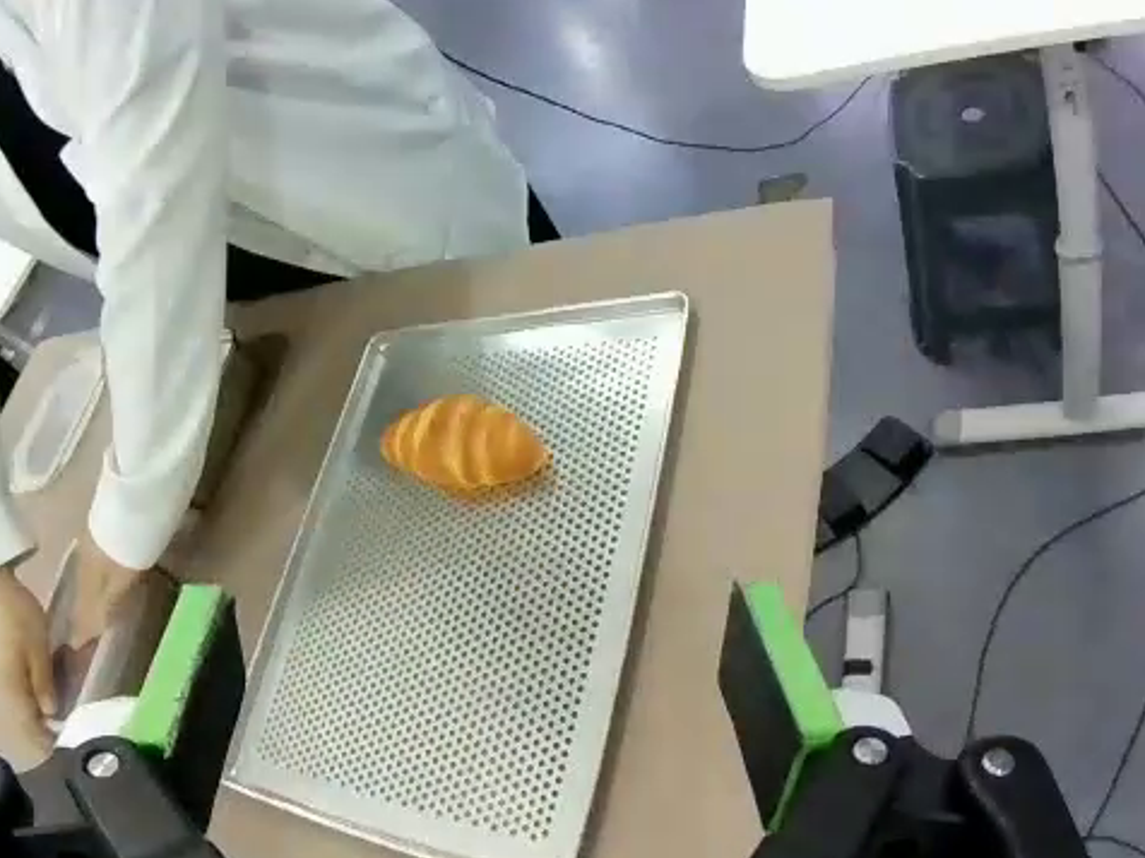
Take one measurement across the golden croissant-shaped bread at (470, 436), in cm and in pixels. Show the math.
True size ≈ 6.8 cm
Edge pixels: (445, 488), (488, 402)
Size in the image = √((488 - 445)² + (488 - 402)²) = 96 px
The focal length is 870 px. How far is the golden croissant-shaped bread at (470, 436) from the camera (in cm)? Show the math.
Depth = focal length · true size / size in the image = 870 · 6.8 / 96 = 61.6 cm
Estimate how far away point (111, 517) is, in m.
0.637
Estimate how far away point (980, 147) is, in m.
1.089
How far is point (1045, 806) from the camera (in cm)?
7.9
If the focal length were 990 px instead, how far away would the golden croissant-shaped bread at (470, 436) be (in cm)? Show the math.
Depth = focal length · true size / size in the image = 990 · 6.8 / 96 = 70.1 cm
